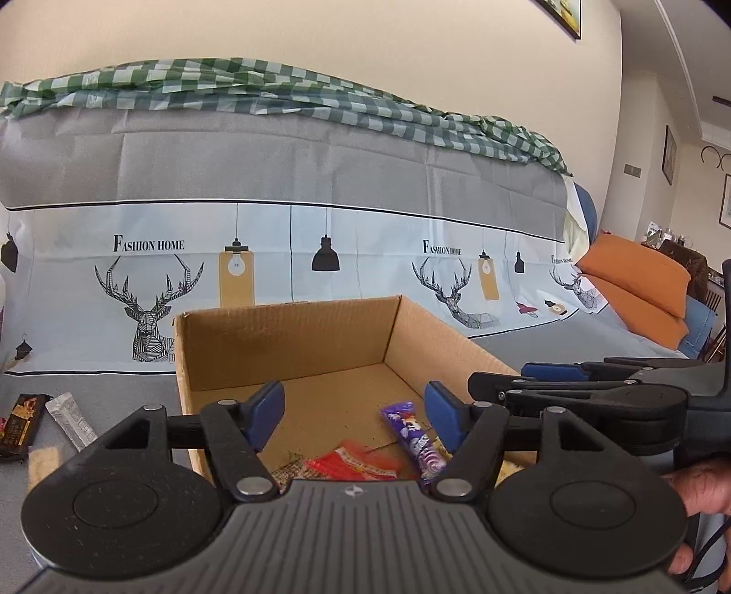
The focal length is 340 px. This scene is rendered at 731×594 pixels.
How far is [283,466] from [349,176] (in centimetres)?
53.5

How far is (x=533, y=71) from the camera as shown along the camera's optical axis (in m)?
0.958

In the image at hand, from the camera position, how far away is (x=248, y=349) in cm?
35.7

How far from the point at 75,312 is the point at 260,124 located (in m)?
0.453

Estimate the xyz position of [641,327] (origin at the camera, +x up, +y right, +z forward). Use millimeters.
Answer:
(-72, 927, 817)

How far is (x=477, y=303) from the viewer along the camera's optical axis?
2.587 feet

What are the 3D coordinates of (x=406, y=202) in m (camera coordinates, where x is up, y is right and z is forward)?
(0.224, 0.108, 0.706)

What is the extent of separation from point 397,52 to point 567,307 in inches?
34.82

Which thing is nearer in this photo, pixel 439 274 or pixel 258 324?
pixel 258 324

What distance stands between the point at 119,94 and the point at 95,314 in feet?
1.196

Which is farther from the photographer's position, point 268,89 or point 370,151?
point 370,151

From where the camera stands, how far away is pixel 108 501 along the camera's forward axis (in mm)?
46

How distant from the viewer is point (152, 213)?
473mm

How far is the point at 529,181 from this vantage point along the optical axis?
930 mm

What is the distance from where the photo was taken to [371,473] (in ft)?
0.934

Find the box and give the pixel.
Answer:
(293, 338)

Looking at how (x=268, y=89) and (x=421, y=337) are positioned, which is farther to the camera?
(x=268, y=89)

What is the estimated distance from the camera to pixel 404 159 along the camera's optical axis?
691mm
